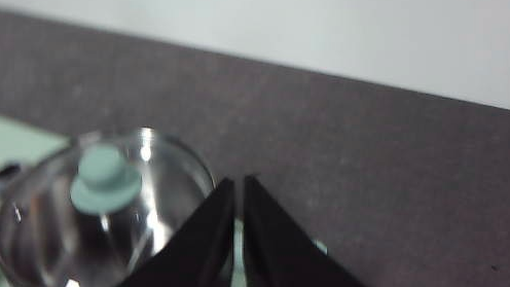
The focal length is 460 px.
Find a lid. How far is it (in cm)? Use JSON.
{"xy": [74, 231], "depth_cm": 37.4}
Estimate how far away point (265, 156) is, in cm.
60.6
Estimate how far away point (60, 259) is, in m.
0.367
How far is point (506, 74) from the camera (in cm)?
65.7
